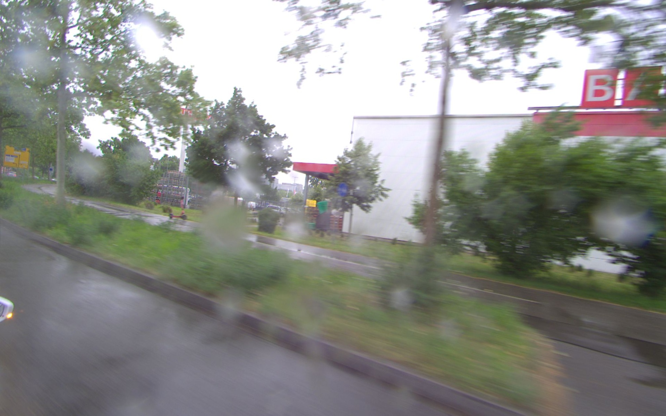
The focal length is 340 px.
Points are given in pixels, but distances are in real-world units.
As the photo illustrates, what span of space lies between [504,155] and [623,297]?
485 cm

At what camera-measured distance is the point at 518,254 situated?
10556mm

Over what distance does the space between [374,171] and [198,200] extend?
89.6ft

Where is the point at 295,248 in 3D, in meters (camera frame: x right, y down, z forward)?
(-1.42, 1.09, 12.46)

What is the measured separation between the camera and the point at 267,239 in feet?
47.9

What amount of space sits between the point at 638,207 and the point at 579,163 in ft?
5.12

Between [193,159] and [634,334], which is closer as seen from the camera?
[634,334]

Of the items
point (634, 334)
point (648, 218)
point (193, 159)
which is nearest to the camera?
point (634, 334)

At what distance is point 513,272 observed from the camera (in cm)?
1142

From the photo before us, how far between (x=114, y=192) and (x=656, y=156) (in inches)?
1284

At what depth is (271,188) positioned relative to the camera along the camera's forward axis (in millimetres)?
79717

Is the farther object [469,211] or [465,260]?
[465,260]

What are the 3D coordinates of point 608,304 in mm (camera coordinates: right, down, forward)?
(6920, 2122, 8652)

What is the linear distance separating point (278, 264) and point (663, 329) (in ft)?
25.5

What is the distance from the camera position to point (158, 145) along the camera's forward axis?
13802 millimetres

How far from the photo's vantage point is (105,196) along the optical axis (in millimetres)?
29956

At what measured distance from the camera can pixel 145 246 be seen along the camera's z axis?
8338 millimetres

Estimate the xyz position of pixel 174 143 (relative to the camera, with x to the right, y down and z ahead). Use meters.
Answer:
(-6.47, -2.89, 13.83)

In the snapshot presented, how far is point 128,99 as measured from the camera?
13644 mm

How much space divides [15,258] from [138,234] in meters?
3.02

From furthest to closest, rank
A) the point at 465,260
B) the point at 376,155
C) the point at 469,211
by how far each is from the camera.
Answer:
the point at 376,155, the point at 465,260, the point at 469,211

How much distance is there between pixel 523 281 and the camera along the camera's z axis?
10.5 meters

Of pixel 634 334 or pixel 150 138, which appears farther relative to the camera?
pixel 150 138
